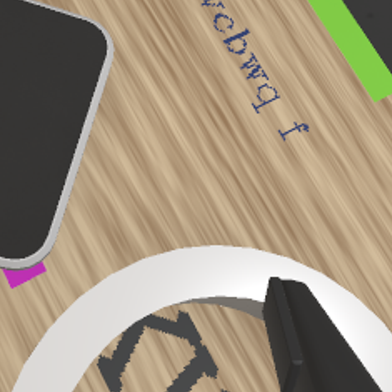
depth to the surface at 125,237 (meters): 0.16
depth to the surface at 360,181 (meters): 0.18
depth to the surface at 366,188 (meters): 0.18
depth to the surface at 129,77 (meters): 0.17
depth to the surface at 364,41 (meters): 0.19
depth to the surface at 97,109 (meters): 0.17
